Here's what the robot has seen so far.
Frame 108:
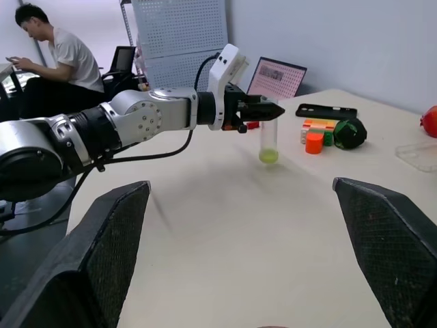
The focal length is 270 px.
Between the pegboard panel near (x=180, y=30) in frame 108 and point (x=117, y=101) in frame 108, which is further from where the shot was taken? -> the pegboard panel near (x=180, y=30) in frame 108
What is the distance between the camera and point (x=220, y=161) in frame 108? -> about 20.6in
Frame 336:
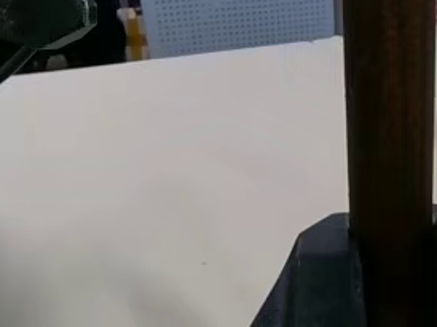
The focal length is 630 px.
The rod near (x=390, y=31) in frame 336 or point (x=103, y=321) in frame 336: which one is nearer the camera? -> the rod near (x=390, y=31) in frame 336
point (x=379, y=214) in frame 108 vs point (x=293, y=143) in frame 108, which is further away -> point (x=293, y=143) in frame 108
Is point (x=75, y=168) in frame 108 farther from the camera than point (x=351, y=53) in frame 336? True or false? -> true
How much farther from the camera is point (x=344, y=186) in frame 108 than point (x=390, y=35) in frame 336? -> 0.9in
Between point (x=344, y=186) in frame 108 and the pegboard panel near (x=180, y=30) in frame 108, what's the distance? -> about 54.8in
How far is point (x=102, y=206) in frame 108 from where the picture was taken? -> about 3.0in
